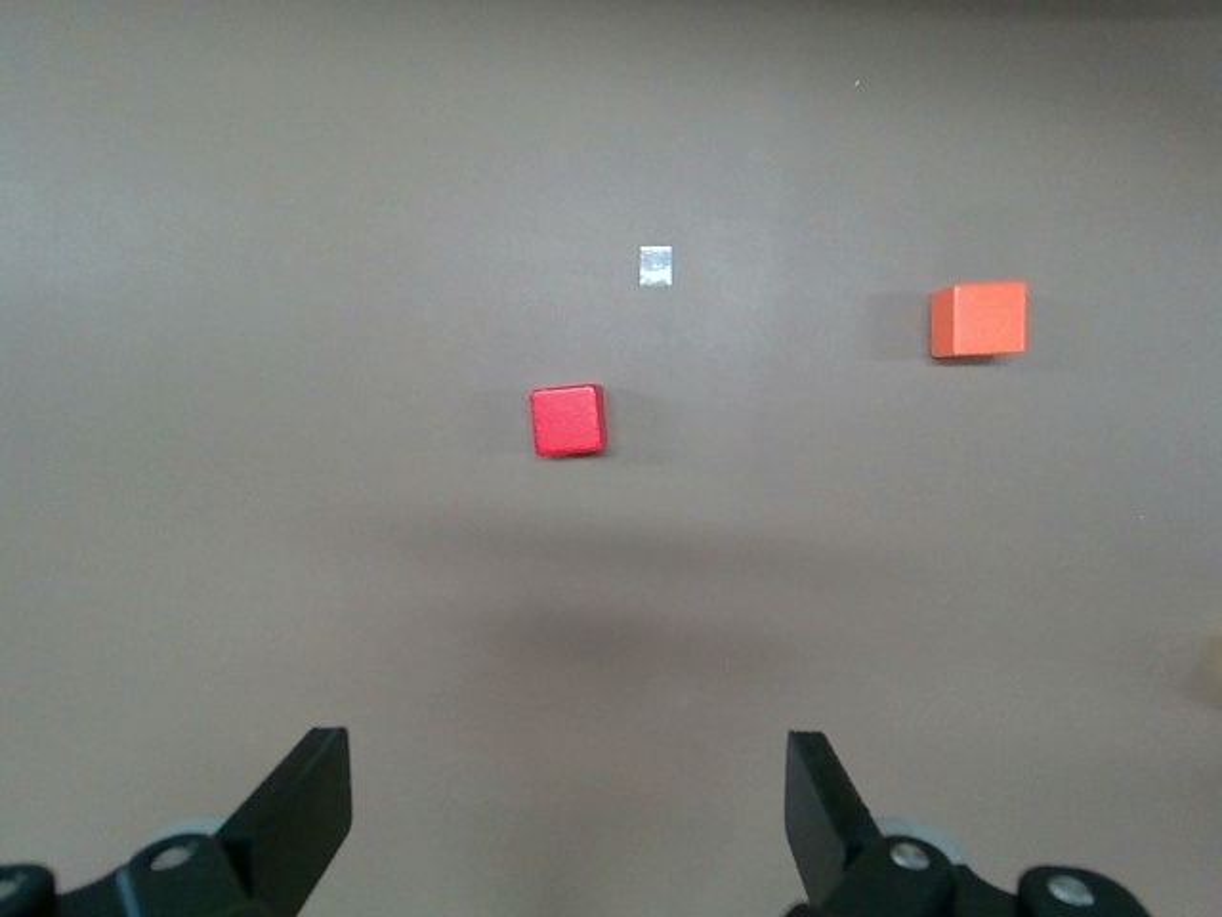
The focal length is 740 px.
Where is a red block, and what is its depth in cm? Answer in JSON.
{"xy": [569, 419], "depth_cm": 54.2}
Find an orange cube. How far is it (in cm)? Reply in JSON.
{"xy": [980, 321], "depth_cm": 51.4}
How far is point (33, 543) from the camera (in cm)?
62.8
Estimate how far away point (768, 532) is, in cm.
58.5
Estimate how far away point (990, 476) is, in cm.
56.8
